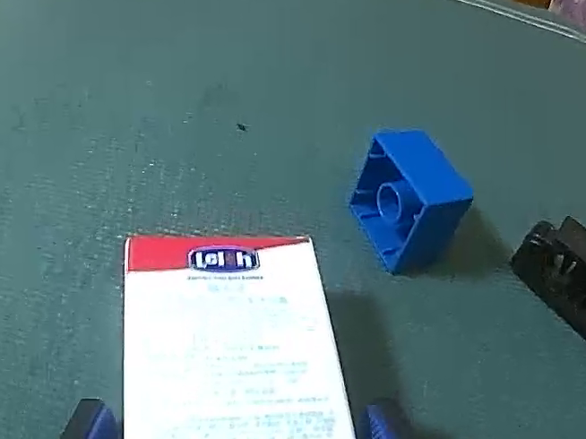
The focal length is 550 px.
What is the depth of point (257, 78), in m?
0.243
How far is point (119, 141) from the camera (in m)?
0.203
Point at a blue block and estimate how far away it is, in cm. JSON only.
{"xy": [409, 203], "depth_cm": 15.5}
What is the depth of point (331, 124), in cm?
22.4
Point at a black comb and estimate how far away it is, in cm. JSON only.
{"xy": [573, 272], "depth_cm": 15.4}
